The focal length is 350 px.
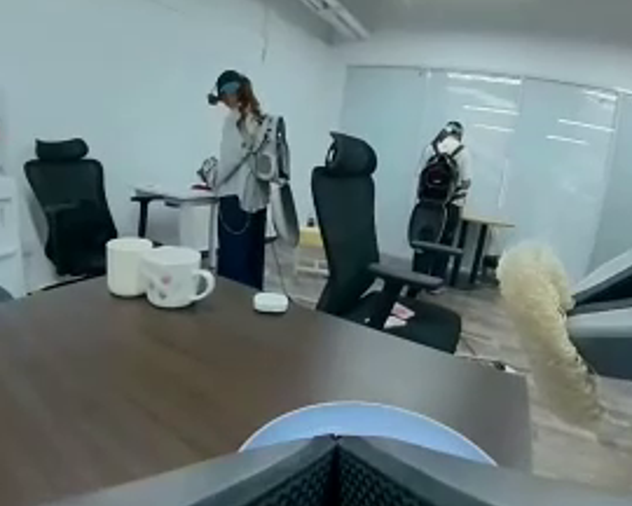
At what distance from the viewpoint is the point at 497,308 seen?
3.381 m

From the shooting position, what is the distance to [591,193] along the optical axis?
3.733 metres

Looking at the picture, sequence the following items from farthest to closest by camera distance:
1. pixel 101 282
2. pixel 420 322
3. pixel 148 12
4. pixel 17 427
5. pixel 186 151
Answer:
pixel 186 151 > pixel 148 12 > pixel 420 322 > pixel 101 282 > pixel 17 427

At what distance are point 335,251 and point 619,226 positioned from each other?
14.106ft

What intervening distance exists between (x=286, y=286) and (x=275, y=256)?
0.568m

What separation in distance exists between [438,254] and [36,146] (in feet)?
8.420

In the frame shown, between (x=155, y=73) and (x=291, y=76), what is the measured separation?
2.101 metres

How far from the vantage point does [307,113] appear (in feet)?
15.957

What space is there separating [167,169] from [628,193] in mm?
5237

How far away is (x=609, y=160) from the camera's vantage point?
3.585 meters

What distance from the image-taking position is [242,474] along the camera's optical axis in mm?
81

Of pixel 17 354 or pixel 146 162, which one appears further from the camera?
pixel 146 162

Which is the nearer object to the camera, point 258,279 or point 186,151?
point 258,279

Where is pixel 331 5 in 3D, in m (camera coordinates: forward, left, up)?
(4.089, -0.171, 3.203)

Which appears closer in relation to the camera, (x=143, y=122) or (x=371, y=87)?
(x=143, y=122)

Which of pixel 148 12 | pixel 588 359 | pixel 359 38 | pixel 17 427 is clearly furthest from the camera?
pixel 359 38

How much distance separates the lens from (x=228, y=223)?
8.404 feet

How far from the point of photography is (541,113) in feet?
12.967

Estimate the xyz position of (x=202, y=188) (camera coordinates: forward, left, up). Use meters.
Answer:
(2.743, 0.901, 0.515)

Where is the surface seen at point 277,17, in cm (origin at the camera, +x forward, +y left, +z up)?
(394.6, 49.4, 290.7)

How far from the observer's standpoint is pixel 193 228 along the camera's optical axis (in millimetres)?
3316

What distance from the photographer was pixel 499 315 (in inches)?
125.82

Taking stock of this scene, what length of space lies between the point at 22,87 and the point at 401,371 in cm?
276.9
